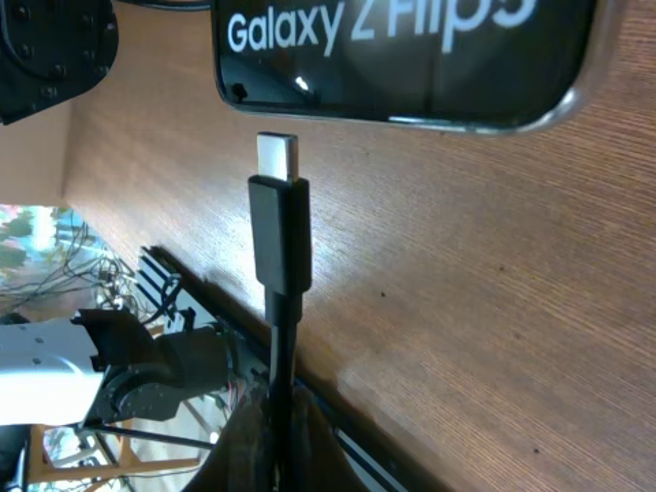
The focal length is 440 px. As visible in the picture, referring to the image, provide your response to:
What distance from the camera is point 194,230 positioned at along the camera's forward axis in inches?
19.78

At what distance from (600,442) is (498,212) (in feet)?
0.46

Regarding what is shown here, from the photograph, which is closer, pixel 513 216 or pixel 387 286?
pixel 513 216

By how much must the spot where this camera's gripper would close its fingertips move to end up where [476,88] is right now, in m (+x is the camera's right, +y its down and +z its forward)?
(0.028, -0.054, -0.039)

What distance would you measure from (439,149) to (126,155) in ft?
1.54

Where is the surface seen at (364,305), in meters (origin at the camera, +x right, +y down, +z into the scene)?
(0.028, 0.047, 0.355)

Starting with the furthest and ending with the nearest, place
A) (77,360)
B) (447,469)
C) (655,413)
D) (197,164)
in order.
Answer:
(197,164) → (447,469) → (77,360) → (655,413)

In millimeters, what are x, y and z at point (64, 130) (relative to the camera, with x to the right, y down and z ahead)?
(-468, -206, 743)

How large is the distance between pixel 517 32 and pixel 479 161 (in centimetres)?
25.5

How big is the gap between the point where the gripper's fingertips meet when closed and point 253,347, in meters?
0.33

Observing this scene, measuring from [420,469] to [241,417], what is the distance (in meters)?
0.30

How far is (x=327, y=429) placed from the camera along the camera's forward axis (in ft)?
0.24

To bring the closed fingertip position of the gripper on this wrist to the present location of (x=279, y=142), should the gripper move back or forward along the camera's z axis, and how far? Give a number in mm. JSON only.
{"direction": "back", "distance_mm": 18}

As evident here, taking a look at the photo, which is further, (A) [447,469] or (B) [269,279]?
(A) [447,469]

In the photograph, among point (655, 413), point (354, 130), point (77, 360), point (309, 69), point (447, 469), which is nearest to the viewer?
point (309, 69)

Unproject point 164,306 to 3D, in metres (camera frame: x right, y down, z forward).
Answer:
(-0.181, 0.067, 0.475)

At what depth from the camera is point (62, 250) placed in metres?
2.32

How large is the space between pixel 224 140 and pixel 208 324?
0.635ft

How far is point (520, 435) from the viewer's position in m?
0.28

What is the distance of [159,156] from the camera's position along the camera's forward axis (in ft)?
1.79

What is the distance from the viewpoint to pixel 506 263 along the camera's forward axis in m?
0.29

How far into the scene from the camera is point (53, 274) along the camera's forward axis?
92.41 inches

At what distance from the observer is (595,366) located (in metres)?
0.26

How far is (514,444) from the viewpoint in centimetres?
28.6

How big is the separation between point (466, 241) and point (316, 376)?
17.8cm

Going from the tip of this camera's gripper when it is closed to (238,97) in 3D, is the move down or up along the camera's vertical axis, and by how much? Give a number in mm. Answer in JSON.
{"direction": "up", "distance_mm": 64}

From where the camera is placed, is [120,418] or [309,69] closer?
[309,69]
